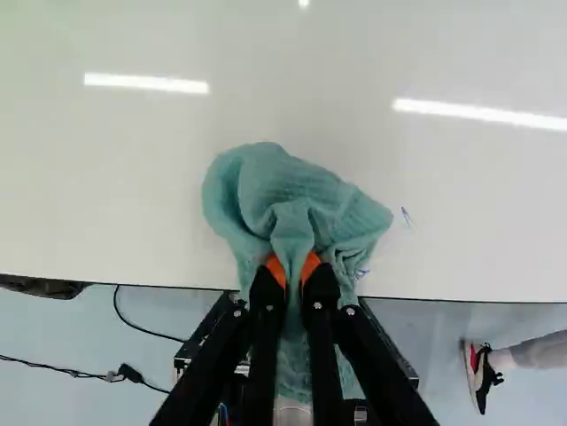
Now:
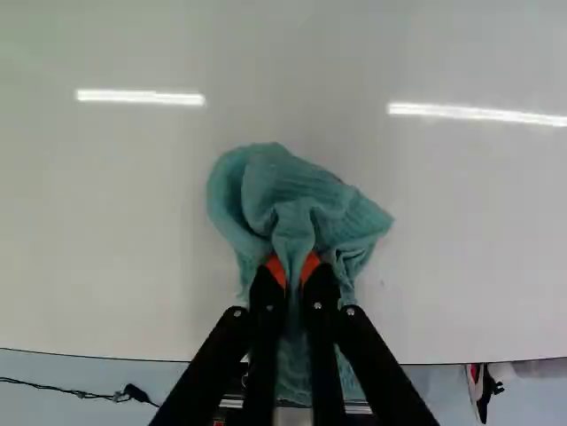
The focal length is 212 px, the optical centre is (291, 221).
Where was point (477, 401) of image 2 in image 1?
[477, 391]
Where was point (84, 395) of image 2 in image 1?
[77, 374]
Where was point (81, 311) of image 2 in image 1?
[82, 227]
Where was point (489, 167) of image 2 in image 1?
[521, 88]
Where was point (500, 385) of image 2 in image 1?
[500, 376]
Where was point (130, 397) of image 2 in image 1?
[124, 377]
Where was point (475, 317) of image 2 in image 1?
[503, 249]
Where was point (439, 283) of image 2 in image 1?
[468, 210]
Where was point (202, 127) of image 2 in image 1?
[224, 27]
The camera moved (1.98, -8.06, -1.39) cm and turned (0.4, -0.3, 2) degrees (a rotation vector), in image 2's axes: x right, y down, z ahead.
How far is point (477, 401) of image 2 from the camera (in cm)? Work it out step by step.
Same point in image 1: (477, 391)
Lens distortion: too large to triangulate
Estimated depth: about 91.6 cm
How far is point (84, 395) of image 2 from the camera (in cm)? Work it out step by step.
Same point in image 1: (77, 374)
Lens distortion: too large to triangulate
Estimated depth: about 107.2 cm
